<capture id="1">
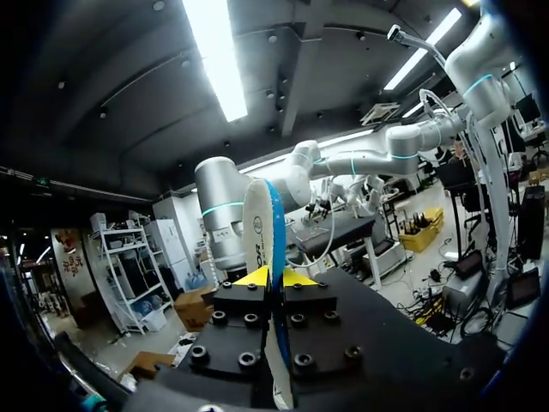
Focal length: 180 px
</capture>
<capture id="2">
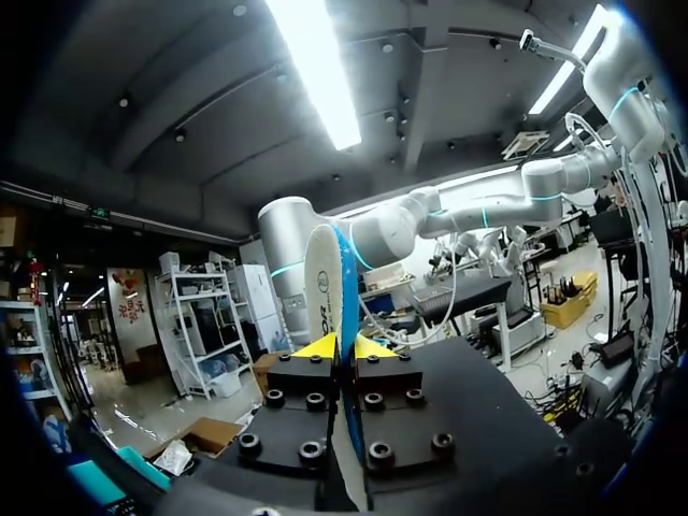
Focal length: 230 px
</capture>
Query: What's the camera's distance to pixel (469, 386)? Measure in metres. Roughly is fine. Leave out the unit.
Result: 0.4
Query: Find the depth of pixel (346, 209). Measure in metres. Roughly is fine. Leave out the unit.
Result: 4.9
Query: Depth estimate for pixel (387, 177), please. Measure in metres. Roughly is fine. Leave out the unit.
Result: 4.7
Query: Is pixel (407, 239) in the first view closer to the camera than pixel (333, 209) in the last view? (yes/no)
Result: Yes.
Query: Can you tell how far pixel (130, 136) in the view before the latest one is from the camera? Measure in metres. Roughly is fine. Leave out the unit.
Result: 2.5
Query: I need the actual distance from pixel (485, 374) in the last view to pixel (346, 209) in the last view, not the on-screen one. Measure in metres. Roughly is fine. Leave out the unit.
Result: 4.7
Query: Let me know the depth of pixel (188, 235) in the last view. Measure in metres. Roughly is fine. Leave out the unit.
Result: 3.4
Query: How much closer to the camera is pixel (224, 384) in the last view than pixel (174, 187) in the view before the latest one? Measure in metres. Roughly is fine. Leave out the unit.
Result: 2.3
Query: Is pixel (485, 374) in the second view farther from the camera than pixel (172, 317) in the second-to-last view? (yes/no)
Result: No.
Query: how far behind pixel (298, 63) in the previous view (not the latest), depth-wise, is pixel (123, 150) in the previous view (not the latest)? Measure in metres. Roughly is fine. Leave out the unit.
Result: 0.6
